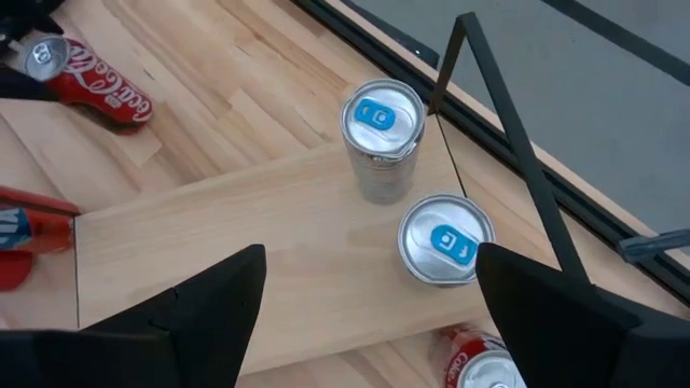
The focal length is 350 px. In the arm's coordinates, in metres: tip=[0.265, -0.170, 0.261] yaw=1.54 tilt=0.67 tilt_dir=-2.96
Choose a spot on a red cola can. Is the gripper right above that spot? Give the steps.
Red cola can: pixel (60, 64)
Where the gripper would land: (393, 287)
Gap right in the image ~ -0.303 m
Gap up in the image ~ 0.202 m
Image right, in the arm's axes = (cos(yaw), sin(yaw)) = (cos(1.54), sin(1.54)) = (0.031, 1.000)
Image up, in the arm's axes = (-sin(yaw), cos(yaw)) = (-1.000, 0.031)
Move = gap right * image right + gap up * image up = -0.303 * (0.031, 1.000) + 0.202 * (-1.000, 0.031) = (-0.211, -0.297) m
New position = tip + move = (0.265, -0.170) + (-0.211, -0.297) = (0.054, -0.467) m
Length of the move = sqrt((-0.211)**2 + (-0.297)**2) = 0.364 m
Lined up (within 0.02 m)? 0.364 >= 0.02, so no
